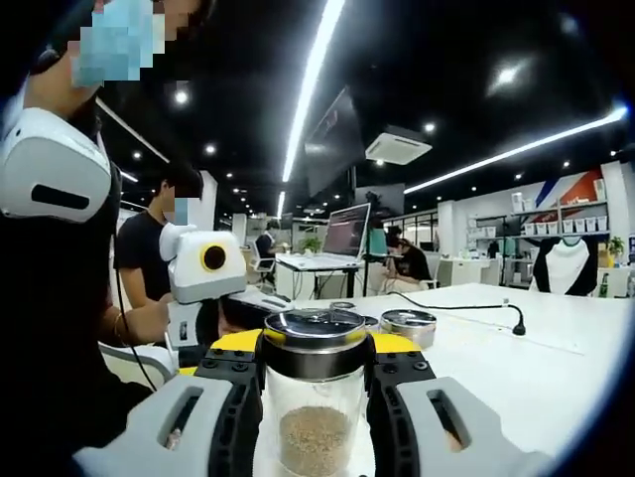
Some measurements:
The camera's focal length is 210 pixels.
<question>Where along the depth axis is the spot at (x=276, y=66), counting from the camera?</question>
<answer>Approximately 1.75 m.</answer>
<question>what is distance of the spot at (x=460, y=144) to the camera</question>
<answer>Somewhere near 2.89 m.</answer>
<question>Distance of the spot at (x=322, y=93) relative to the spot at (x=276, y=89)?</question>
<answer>Around 0.61 m.</answer>
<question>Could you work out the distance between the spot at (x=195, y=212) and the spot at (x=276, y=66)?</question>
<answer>About 3.58 m, straight-line.</answer>
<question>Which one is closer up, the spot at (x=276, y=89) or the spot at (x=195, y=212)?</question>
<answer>That's the spot at (x=276, y=89).</answer>
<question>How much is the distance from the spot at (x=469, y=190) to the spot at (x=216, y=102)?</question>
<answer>6.08 m or so.</answer>
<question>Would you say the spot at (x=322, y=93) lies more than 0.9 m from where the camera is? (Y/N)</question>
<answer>Y</answer>
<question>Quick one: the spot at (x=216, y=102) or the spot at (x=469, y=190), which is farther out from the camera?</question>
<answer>The spot at (x=469, y=190) lies farther out.</answer>
